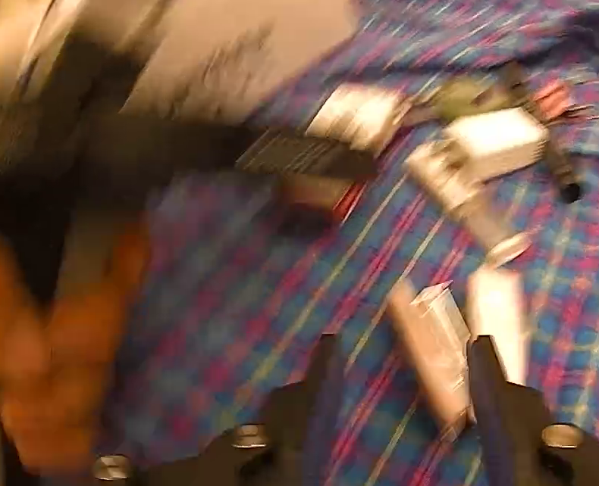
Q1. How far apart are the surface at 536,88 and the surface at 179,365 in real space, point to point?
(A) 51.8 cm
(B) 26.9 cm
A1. B

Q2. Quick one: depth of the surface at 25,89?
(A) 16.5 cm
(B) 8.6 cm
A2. B

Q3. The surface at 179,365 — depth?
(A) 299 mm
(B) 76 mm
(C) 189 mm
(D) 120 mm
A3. C

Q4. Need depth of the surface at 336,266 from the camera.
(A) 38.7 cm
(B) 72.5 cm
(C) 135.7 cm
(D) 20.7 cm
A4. D

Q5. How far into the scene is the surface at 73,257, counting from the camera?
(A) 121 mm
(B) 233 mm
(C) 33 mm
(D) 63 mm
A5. A

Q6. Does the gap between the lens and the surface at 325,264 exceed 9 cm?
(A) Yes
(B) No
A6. A

